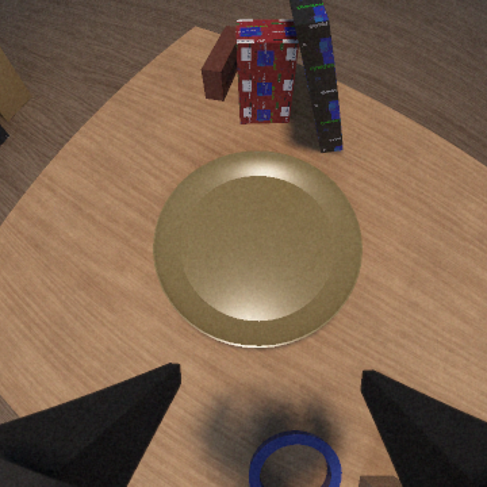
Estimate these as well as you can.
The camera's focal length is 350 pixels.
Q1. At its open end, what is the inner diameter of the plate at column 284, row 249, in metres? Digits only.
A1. 0.247

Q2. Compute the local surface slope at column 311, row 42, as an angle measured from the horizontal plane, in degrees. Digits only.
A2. 90

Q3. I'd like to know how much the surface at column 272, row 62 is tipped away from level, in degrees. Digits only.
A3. 90

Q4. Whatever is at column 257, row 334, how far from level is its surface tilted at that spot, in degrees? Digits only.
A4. 23

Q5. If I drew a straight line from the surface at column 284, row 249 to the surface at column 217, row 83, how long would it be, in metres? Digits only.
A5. 0.264

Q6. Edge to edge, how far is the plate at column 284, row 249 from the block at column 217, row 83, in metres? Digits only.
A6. 0.115

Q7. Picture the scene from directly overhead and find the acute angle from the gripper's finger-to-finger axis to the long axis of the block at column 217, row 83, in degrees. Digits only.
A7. 79

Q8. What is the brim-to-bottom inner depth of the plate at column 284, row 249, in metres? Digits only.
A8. 0.013

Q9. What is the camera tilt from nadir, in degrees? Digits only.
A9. 20

